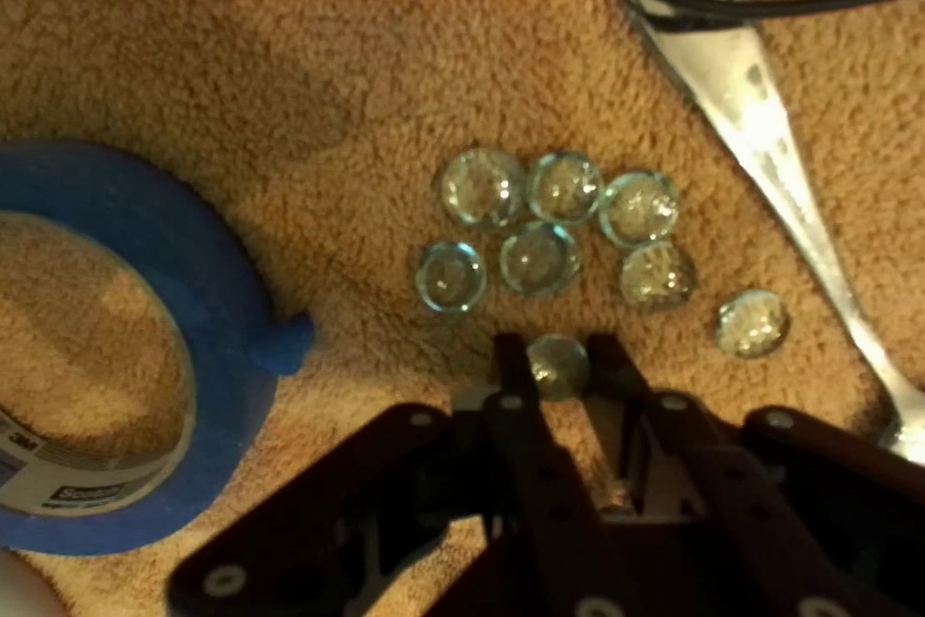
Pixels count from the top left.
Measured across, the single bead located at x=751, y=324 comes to 18 millimeters.
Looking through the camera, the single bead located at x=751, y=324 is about 163 millimeters away.
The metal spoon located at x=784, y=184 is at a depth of 150 millimeters.
